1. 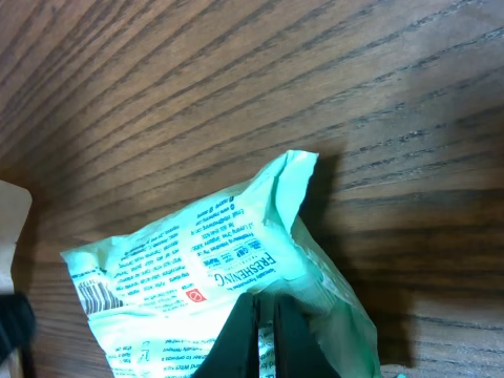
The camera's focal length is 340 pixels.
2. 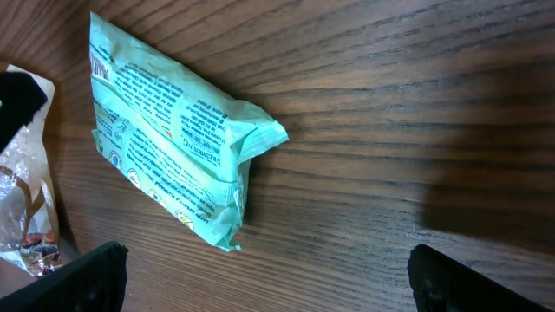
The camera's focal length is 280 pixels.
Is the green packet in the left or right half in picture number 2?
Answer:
left
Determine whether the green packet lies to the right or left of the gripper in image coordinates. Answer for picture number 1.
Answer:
left
